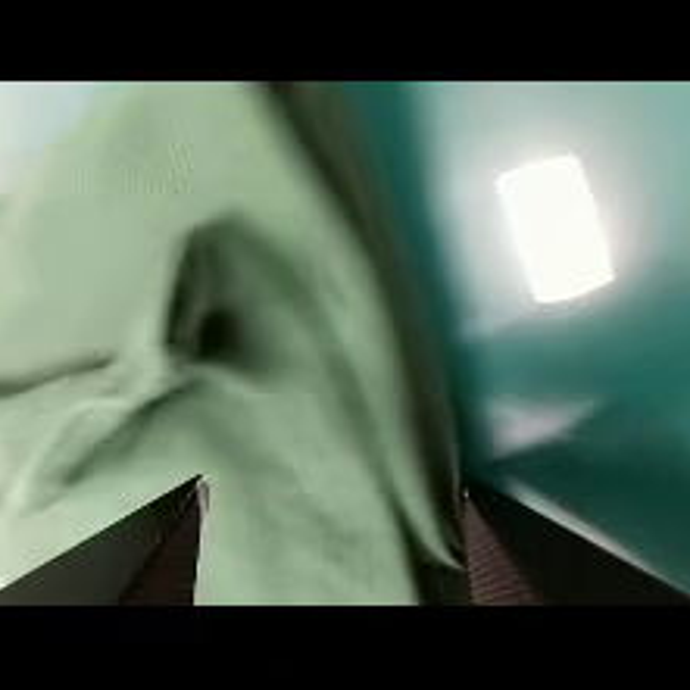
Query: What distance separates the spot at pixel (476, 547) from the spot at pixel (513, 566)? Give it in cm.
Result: approx. 2.4 cm
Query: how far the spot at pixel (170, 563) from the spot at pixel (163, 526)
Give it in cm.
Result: approx. 0.8 cm
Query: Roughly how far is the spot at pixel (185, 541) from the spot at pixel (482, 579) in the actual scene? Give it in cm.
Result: approx. 6.4 cm
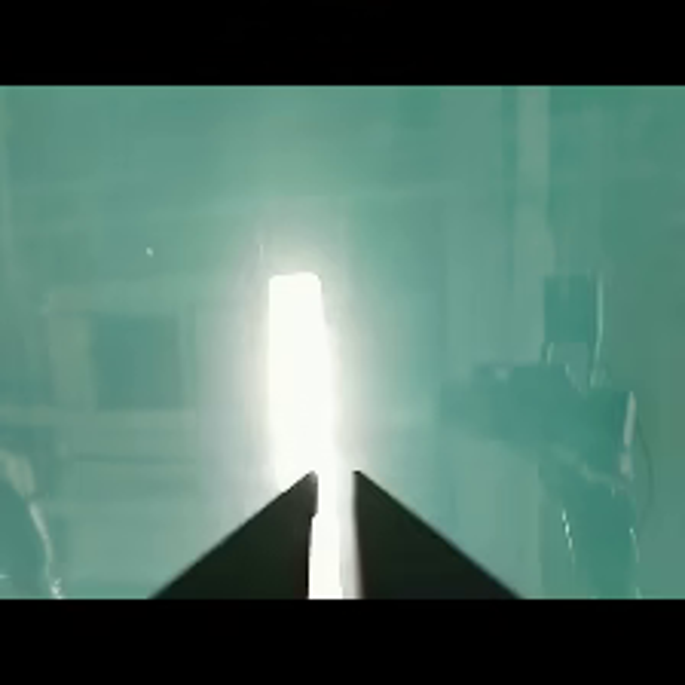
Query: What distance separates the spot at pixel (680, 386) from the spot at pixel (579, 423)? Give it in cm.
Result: approx. 4.0 cm
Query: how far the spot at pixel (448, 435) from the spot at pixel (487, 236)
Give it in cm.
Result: approx. 8.6 cm
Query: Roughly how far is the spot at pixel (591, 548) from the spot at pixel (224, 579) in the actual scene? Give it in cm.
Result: approx. 22.9 cm
